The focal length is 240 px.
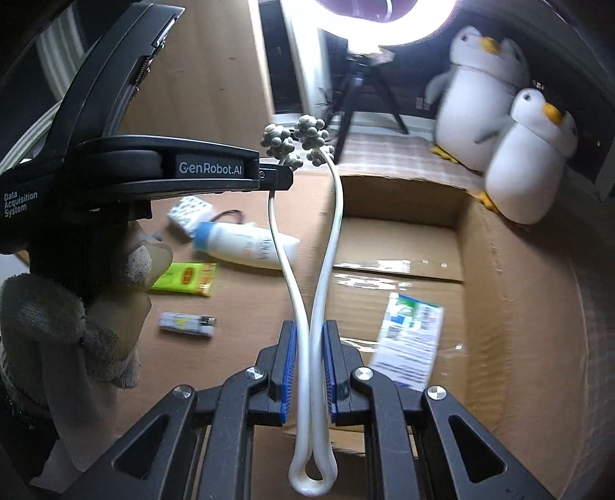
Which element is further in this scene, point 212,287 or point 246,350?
point 212,287

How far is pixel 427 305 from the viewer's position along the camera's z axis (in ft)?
0.709

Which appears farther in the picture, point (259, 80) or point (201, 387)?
point (259, 80)

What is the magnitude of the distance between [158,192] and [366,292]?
216 millimetres

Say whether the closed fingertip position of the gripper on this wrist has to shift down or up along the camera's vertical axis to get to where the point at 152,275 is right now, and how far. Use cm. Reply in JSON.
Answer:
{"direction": "up", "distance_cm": 3.3}

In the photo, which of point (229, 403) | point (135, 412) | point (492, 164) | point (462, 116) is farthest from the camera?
point (462, 116)

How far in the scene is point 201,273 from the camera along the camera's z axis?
28.8 cm

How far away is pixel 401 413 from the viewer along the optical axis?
0.059m

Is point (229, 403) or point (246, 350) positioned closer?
point (229, 403)

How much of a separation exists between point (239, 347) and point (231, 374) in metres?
0.032

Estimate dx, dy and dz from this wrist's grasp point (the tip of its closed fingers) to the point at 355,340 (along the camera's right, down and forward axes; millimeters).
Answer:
(44, 34, 89)

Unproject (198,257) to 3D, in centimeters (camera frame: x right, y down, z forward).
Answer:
(-15.6, -1.4, 31.2)

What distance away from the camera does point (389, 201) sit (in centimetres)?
26.3

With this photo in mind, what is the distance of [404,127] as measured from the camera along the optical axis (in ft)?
1.304

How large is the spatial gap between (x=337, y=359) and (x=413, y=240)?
225 millimetres

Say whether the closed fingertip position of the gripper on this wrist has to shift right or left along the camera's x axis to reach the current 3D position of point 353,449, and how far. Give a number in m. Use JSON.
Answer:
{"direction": "right", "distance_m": 0.030}

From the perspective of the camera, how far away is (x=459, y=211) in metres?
0.246

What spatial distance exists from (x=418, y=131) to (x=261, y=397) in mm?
538

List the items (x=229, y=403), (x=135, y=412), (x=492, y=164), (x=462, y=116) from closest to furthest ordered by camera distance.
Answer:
(x=229, y=403), (x=135, y=412), (x=492, y=164), (x=462, y=116)

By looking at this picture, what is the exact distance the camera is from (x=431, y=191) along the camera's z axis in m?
0.241

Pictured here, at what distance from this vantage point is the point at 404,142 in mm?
395

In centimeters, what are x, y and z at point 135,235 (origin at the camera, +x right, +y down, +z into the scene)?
(-6.7, -1.2, 7.3)

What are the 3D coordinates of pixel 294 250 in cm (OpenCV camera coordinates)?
(-1.7, -1.8, 27.3)

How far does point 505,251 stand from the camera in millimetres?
244

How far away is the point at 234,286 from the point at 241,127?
301mm

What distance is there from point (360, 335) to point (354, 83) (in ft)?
1.203

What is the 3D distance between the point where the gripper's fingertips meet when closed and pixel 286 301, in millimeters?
132
